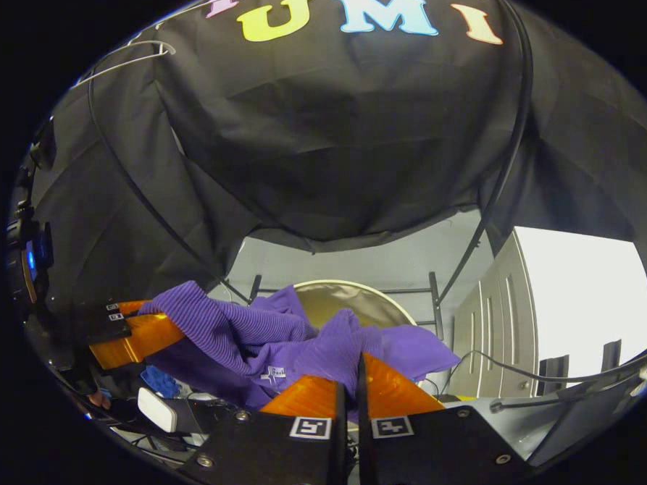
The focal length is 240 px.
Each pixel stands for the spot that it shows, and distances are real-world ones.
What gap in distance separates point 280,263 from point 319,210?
48.1 cm

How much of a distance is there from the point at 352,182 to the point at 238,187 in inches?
19.65

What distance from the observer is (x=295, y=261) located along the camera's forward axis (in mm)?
1324

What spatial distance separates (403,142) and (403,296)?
766mm

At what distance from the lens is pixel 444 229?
114.2 centimetres

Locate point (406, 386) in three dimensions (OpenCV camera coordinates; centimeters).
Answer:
(3.8, 8.0, 8.7)

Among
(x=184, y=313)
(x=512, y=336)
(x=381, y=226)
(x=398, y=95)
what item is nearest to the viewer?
(x=184, y=313)

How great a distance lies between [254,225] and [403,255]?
79.3 cm

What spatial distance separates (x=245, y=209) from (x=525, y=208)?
135.4 centimetres

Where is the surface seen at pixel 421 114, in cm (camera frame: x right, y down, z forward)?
(33.2, -53.3, 66.2)

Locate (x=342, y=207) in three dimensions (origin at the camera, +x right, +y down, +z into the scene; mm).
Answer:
(84, -182, 1041)

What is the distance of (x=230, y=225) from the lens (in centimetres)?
115.0

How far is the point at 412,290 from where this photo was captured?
0.997 m

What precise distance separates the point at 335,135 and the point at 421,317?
925mm

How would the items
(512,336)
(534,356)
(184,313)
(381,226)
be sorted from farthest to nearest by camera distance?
(381,226)
(512,336)
(534,356)
(184,313)

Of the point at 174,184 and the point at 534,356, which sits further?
the point at 174,184

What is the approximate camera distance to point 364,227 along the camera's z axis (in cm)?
115.1

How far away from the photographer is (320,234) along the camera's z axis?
116.7cm

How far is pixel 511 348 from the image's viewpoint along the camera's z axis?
29.5 cm

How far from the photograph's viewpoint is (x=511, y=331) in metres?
0.314

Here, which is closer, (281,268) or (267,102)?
(267,102)

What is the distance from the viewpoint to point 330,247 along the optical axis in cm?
124.7

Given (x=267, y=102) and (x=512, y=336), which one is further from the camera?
(x=267, y=102)
